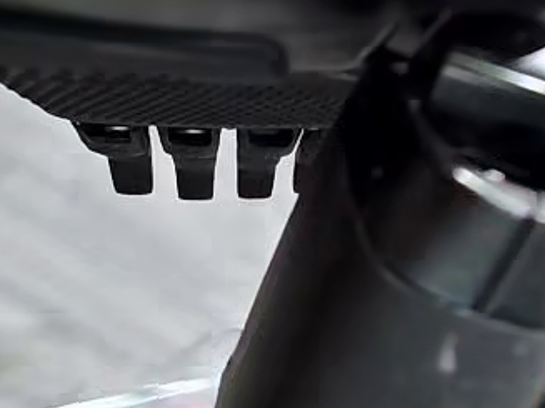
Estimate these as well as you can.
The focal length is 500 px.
* **the spot at pixel (120,159) observed depth:** 136mm.
* **the spot at pixel (412,30) observed depth:** 55mm.
* **the spot at pixel (92,337) observed depth:** 919mm.
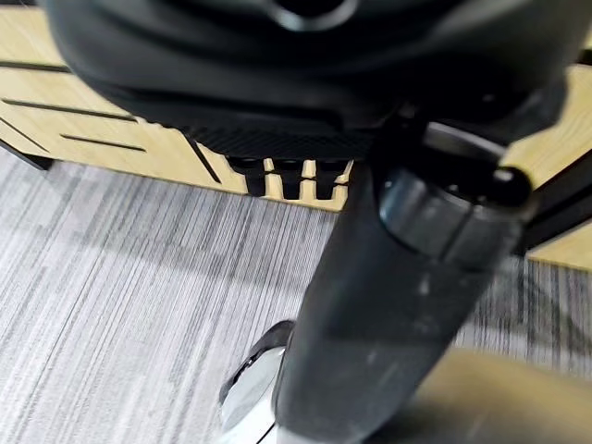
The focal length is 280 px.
* **the spot at pixel (157,157) observed depth:** 606mm.
* **the spot at pixel (523,277) observed depth:** 626mm.
* **the spot at pixel (17,337) observed depth:** 658mm.
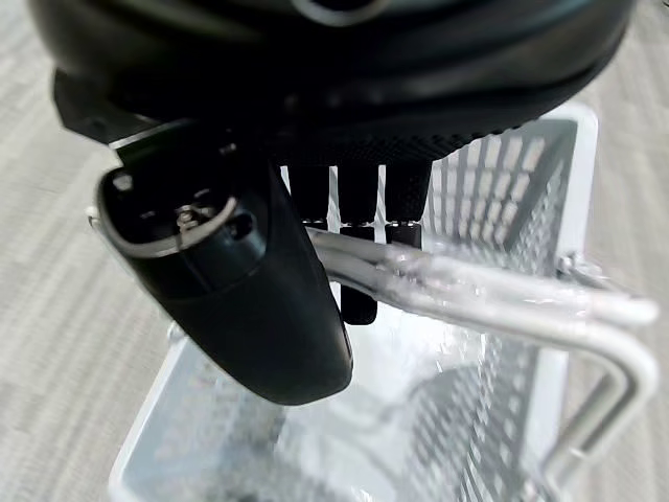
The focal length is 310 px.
* **the spot at pixel (209,328) observed depth:** 65mm.
* **the spot at pixel (439,398) observed depth:** 410mm.
* **the spot at pixel (217,409) observed depth:** 299mm.
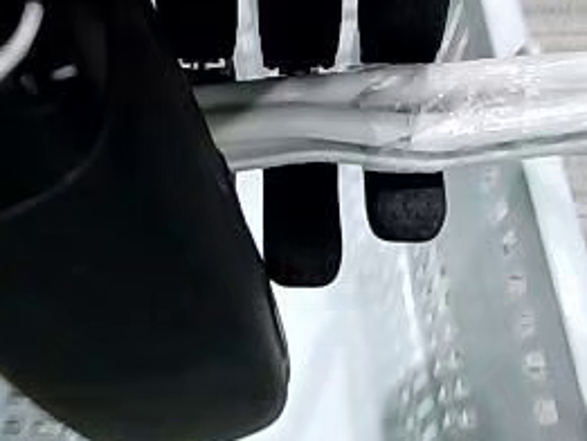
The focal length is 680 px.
* **the spot at pixel (228,230) observed depth:** 81mm.
* **the spot at pixel (414,365) observed depth:** 418mm.
* **the spot at pixel (50,241) observed depth:** 64mm.
